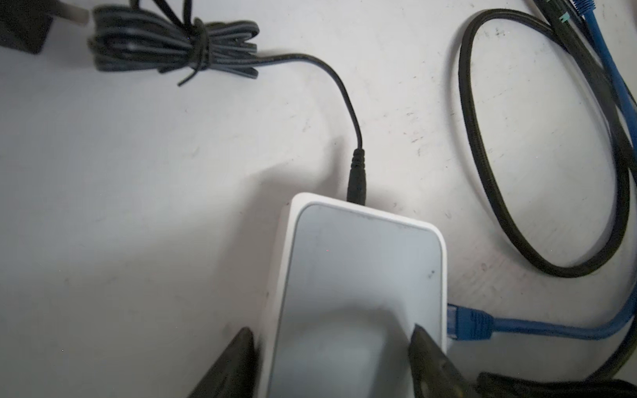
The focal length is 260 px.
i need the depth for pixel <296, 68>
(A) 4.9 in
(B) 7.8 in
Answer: (A)
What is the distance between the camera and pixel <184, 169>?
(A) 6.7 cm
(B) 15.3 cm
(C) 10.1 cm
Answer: (C)
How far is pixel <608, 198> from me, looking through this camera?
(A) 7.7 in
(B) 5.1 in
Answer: (A)
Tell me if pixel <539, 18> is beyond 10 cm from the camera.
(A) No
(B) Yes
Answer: (B)
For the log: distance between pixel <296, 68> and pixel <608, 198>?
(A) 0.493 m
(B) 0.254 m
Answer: (B)
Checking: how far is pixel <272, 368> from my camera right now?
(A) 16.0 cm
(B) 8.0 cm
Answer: (B)
